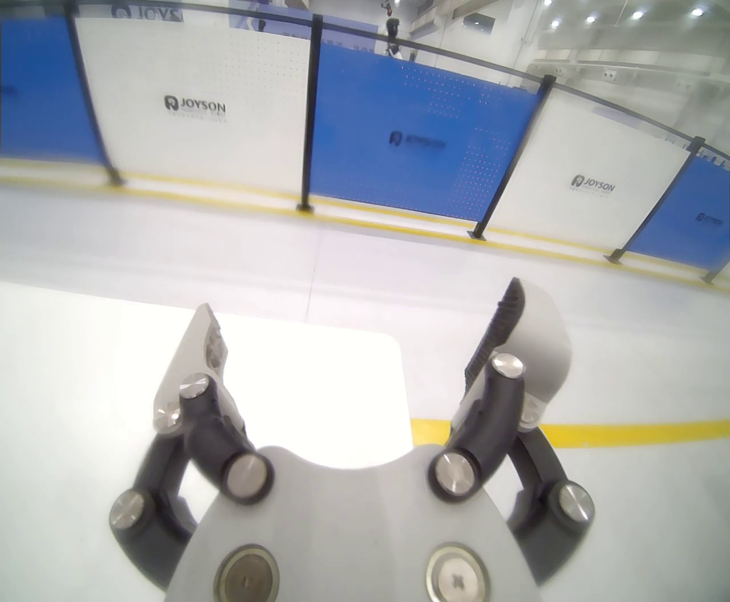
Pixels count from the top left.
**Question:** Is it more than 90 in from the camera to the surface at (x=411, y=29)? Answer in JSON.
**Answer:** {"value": false}

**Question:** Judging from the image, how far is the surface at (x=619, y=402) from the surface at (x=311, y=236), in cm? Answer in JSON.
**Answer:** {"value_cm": 190.2}

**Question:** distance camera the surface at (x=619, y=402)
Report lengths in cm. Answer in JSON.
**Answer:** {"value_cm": 123.9}

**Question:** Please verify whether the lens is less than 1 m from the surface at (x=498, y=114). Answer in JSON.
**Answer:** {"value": false}

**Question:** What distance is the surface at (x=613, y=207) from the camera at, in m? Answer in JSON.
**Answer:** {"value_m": 2.167}

